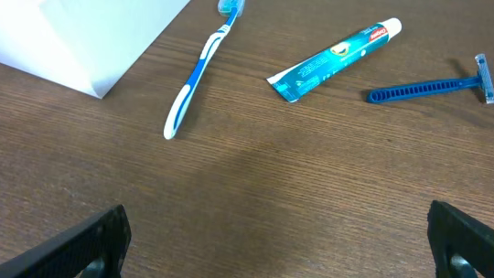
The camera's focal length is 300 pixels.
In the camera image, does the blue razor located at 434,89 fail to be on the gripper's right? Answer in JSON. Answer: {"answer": "no"}
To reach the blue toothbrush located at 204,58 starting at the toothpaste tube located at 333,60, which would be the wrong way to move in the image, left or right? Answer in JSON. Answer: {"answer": "right"}
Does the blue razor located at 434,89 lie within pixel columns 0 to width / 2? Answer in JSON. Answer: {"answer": "no"}
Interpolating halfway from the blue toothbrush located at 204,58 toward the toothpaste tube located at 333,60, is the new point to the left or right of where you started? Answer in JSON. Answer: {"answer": "right"}
